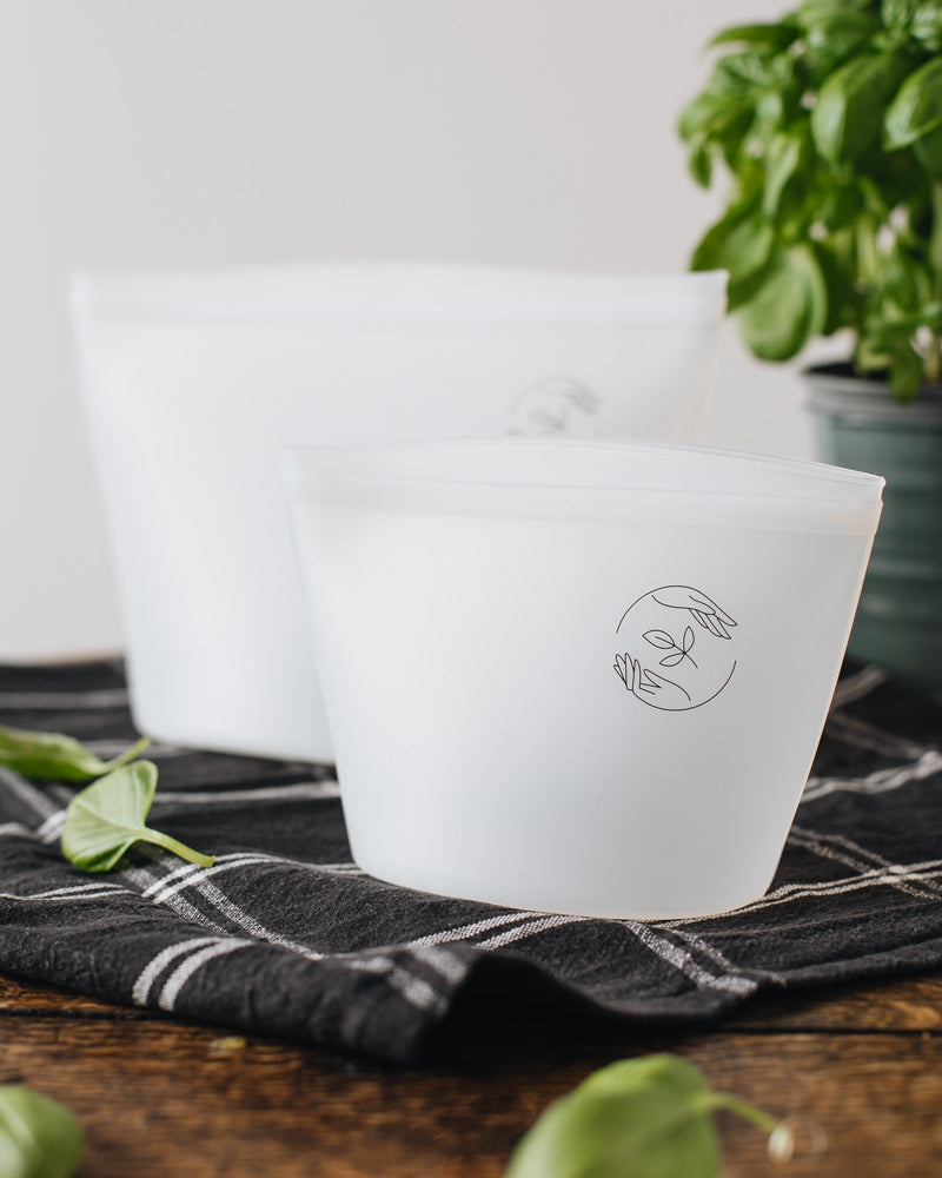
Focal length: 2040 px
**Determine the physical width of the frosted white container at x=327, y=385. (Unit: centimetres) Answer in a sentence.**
For the frosted white container at x=327, y=385, the width is 22.9 cm.

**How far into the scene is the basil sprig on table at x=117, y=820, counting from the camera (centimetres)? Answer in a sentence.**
The estimated depth of the basil sprig on table at x=117, y=820 from the camera is 61.9 cm.

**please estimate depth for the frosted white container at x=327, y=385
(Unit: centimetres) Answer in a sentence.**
The frosted white container at x=327, y=385 appears at a camera distance of 68.8 cm.

